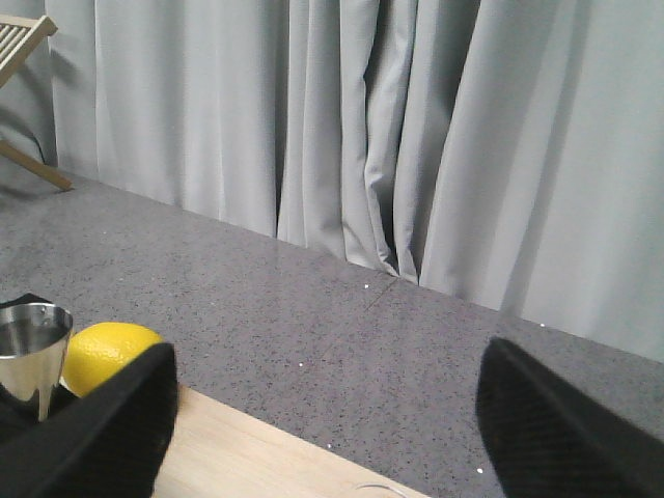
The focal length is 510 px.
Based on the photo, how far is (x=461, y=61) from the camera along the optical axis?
575mm

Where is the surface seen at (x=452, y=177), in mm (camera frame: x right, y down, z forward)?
(138, -71, 598)

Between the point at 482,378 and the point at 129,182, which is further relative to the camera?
the point at 129,182

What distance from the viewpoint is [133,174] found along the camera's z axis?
2.863 feet

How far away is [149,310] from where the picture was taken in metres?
0.568

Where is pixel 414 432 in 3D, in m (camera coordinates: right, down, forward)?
(0.067, 0.165, 0.435)

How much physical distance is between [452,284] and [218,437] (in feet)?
1.226

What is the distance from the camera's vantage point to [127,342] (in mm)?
385

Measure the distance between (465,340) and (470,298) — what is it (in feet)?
0.357

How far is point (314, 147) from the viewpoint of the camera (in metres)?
0.666

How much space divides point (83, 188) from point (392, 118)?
58.8 centimetres

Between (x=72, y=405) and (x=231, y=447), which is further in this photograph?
(x=231, y=447)

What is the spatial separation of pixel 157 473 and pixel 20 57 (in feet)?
2.749

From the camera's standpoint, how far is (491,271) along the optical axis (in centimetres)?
64.4

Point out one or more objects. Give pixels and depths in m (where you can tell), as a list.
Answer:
- jigger (31, 354)
- lemon (105, 348): 0.381 m

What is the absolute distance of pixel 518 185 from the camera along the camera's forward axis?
0.601 meters

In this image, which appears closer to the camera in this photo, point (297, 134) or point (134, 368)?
point (134, 368)

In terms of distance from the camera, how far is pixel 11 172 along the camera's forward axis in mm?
934
